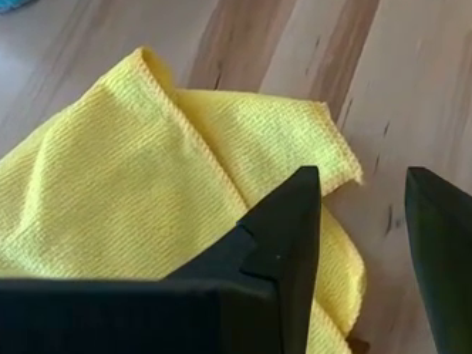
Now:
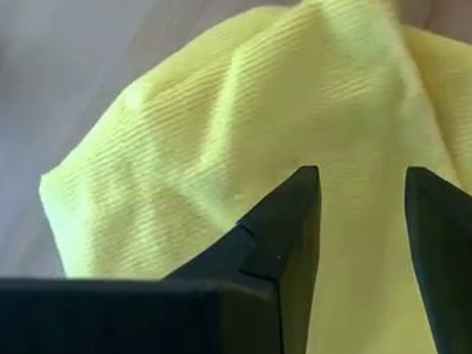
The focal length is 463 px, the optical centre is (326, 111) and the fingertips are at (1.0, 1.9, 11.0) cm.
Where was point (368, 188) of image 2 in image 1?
[169, 217]
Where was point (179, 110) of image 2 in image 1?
[0, 188]
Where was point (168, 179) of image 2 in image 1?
out of view
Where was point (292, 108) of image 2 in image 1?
[93, 166]
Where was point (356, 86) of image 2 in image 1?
[143, 138]
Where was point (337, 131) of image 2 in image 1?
[135, 177]
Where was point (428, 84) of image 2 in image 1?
[200, 125]
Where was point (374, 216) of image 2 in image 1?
[179, 241]
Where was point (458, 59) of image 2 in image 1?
[220, 102]
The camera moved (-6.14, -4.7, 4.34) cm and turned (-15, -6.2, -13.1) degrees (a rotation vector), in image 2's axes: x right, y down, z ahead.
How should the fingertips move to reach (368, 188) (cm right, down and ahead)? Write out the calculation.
In image 1: (169, 217)
Lens distortion: small
With the camera's turn undone = (169, 217) rotated by (15, 6.2, 13.1) degrees = (220, 63)
Disparity in x = 220 − 368 = -148 px
Pixels from centre = 220 − 326 = -106 px
Depth = (focal length × move right − pixels from centre × move ahead) / disparity = (463 × (-6.14) − (-106) × 4.34) / (-148) = (-2842.82 − (-460.04)) / (-148) = -2382.78 / (-148) = 16.1 cm
Right of the camera = (x − centre x) × depth / focal length = (368 − 326) × 16.1 / 463 = 1.5 cm
Down from the camera = (y − centre y) × depth / focal length = (188 − 111) × 16.1 / 463 = 2.7 cm
From the fingertips = (right, down, depth) − fingertips = (1.5, 2.7, 16.1) − (1.0, 1.9, 11.0) = (0.5, 0.8, 5.1) cm
Is that point where the fingertips would close? no
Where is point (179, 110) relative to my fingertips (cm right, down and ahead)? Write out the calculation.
In image 1: (0, 188)
Lens distortion: small
With the camera's turn undone = (0, 188) rotated by (15, 6.2, 13.1) degrees = (72, 0)
Disparity in y = 0 − 110 = -110 px
Pixels from centre = 0 − 111 = -111 px
Depth = (focal length × move down − pixels from centre × move ahead) / disparity = (463 × (-4.7) − (-111) × 4.34) / (-110) = (-2176.1 − (-481.74)) / (-110) = -1694.36 / (-110) = 15.4 cm
Right of the camera = (x − centre x) × depth / focal length = (179 − 326) × 15.4 / 463 = -4.9 cm
Down from the camera = (y − centre y) × depth / focal length = (110 − 111) × 15.4 / 463 = 0.0 cm
From the fingertips = (right, down, depth) − fingertips = (-4.9, 0.0, 15.4) − (1.0, 1.9, 11.0) = (-5.9, -1.9, 4.4) cm
Is that point where the fingertips would close? no
